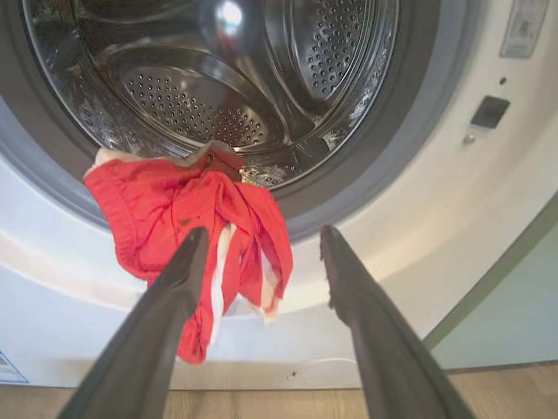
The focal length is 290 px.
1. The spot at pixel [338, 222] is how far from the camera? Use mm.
I'd say 263 millimeters.
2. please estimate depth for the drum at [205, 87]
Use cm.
About 50 centimeters from the camera.
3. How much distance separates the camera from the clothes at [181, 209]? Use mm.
The depth is 228 millimeters.
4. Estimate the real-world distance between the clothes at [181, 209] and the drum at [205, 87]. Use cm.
That's roughly 35 centimeters.
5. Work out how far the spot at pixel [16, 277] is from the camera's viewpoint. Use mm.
That's 239 millimeters.
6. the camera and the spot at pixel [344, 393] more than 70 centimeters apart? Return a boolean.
false
